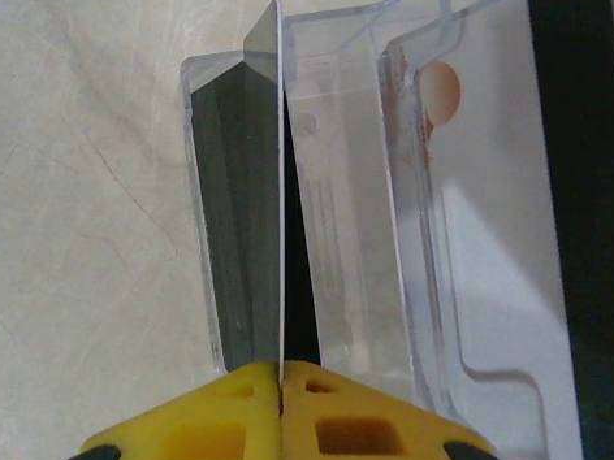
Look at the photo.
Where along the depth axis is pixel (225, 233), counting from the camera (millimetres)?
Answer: 140 millimetres, roughly.
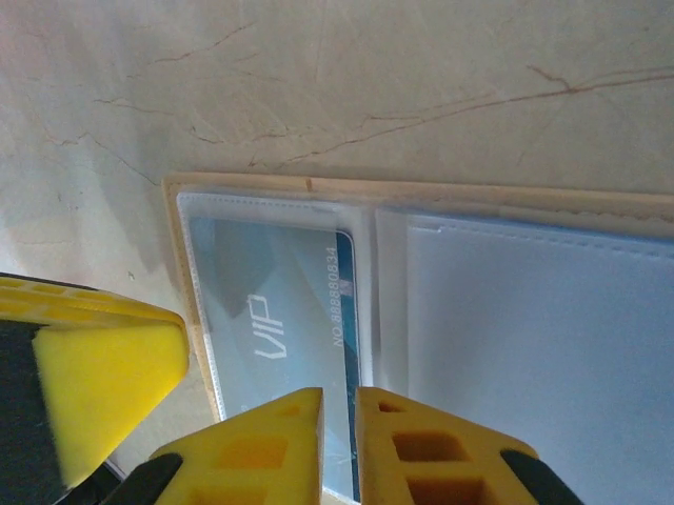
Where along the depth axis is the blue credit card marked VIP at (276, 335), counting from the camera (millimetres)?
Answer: 122 millimetres, roughly.
